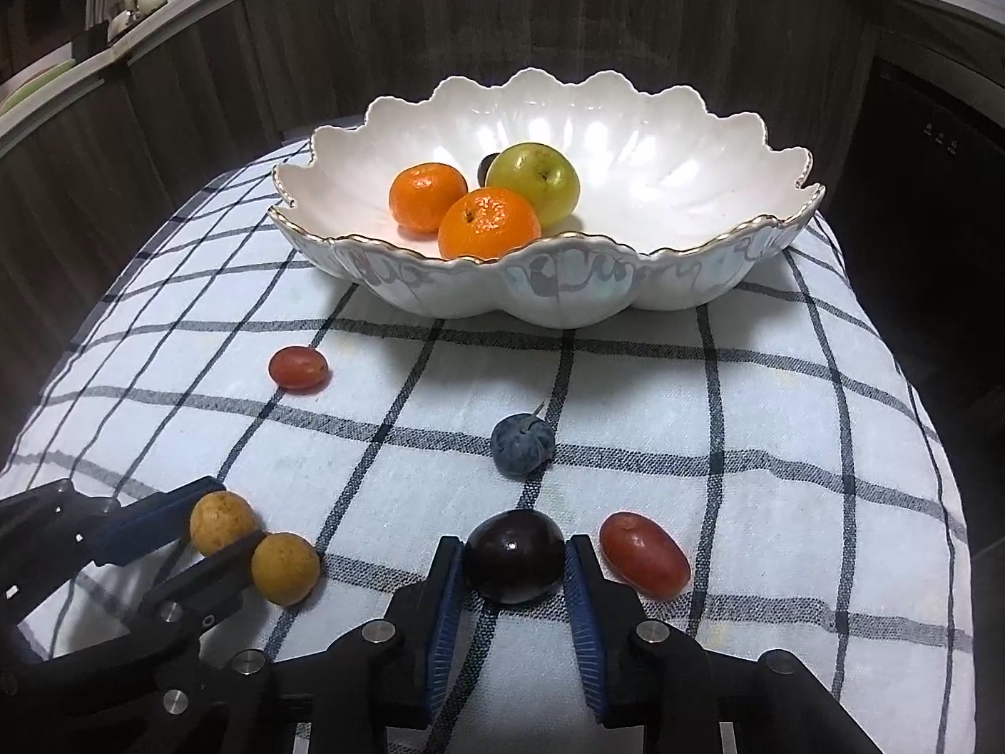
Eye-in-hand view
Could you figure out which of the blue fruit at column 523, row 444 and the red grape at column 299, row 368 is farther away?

The red grape

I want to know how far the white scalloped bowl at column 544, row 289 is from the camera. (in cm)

Roughly 12.6 centimetres

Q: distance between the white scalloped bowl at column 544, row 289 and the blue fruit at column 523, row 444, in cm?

Roughly 4.9 centimetres

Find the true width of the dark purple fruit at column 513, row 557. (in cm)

Roughly 2.7 centimetres

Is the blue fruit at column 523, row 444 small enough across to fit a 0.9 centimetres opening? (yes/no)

No

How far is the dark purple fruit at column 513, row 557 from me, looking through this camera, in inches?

Roughly 4.3 inches

